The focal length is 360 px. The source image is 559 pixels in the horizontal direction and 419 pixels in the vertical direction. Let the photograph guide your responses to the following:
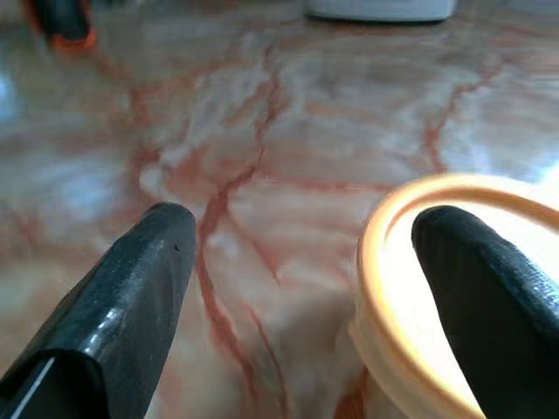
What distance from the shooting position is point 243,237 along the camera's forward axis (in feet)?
0.764

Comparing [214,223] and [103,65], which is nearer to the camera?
[214,223]

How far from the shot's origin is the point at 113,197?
0.258 metres

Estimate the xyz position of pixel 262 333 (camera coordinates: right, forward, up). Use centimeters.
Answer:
(-1.2, 18.6, -6.5)

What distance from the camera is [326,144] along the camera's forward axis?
0.313m

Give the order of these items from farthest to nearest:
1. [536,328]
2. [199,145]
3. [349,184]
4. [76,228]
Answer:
[199,145] > [349,184] > [76,228] > [536,328]

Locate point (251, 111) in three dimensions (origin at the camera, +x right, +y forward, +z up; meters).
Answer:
(-0.032, 0.353, 0.098)

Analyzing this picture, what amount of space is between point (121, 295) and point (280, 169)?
0.231 m

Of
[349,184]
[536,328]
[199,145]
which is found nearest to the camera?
[536,328]

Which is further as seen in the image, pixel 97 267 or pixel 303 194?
pixel 303 194

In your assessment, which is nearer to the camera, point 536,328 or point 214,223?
point 536,328

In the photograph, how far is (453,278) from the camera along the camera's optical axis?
3.21 inches

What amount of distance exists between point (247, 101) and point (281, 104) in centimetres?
3.6

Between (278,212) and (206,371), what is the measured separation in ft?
0.378

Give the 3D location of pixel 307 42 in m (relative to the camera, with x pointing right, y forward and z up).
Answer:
(0.032, 0.497, 0.236)

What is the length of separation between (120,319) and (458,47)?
0.579 metres

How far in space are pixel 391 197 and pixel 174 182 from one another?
6.69 inches

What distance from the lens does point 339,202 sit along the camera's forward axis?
0.259m

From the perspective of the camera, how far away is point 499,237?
2.98 inches

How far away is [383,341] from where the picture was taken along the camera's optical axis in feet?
0.407

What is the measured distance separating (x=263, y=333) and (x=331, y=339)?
0.036 m

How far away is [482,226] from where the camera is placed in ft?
0.268

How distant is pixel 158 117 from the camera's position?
342 millimetres
